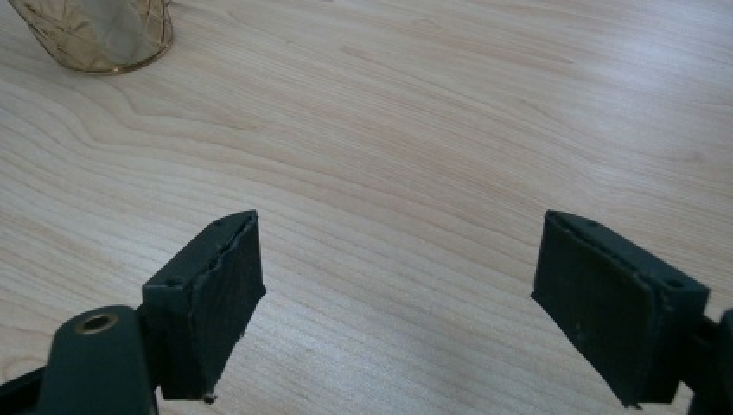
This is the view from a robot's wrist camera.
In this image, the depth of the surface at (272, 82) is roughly 8.7in.
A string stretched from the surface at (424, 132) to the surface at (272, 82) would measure 3.7in.
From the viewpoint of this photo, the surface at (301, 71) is 9.0in away.
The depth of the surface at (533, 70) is 9.4in.
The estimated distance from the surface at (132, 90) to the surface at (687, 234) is 11.5in.
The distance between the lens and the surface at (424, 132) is 7.9in.
